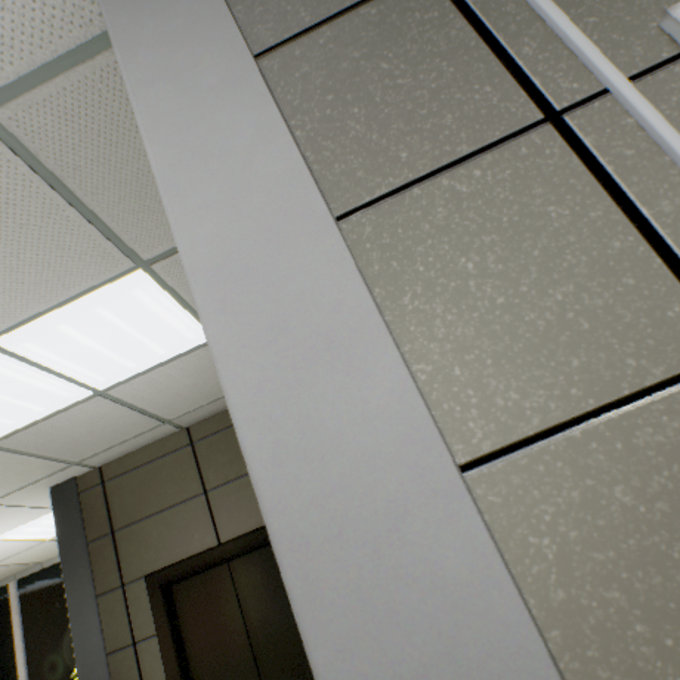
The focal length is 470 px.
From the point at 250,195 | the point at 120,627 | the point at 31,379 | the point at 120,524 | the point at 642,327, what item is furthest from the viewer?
the point at 120,524

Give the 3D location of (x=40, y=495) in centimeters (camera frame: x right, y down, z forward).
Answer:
(-314, 164, 464)

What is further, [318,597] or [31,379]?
[31,379]

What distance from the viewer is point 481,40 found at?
1.01m

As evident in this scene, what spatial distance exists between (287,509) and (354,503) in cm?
10

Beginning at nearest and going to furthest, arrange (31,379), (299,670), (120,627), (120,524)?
(31,379), (299,670), (120,627), (120,524)

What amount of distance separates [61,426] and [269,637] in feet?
8.13

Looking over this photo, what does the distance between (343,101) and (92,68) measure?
1126mm

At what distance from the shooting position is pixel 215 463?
438 centimetres

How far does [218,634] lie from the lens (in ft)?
12.8

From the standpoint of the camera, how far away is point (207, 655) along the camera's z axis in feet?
12.6

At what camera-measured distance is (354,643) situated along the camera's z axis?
61 cm

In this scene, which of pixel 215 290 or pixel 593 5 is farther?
pixel 593 5

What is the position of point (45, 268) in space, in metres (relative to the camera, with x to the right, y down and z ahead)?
(-1.43, -0.34, 2.23)

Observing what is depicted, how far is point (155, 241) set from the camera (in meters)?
2.38

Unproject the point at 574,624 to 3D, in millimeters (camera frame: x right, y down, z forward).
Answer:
(300, 369, 604)

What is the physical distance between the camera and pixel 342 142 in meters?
0.97

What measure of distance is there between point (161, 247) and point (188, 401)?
200 cm

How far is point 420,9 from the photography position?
3.52 feet

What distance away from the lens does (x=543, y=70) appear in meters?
0.95

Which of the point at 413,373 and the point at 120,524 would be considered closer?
the point at 413,373

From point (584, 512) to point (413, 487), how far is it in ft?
0.76

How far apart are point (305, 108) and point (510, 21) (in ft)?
1.43
